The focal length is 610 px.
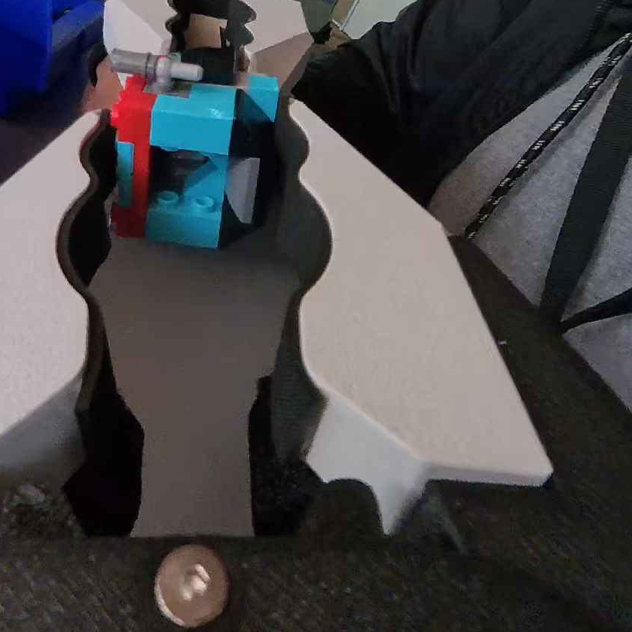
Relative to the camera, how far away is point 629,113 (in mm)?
300

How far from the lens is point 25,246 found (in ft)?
0.28

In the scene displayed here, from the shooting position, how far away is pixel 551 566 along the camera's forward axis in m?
0.07

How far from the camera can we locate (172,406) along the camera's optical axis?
22.9 centimetres

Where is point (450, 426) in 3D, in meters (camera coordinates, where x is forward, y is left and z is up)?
(0.076, -0.014, -0.011)

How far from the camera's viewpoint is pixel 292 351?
0.08m

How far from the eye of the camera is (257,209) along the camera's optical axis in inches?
5.44

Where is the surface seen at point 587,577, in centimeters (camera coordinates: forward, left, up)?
(6.7, -2.3, -2.2)

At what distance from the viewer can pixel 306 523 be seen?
0.213 feet

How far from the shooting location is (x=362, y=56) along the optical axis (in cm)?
45.2

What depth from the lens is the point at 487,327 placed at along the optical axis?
87 mm

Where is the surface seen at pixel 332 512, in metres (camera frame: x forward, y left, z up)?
(0.066, -0.001, -0.018)
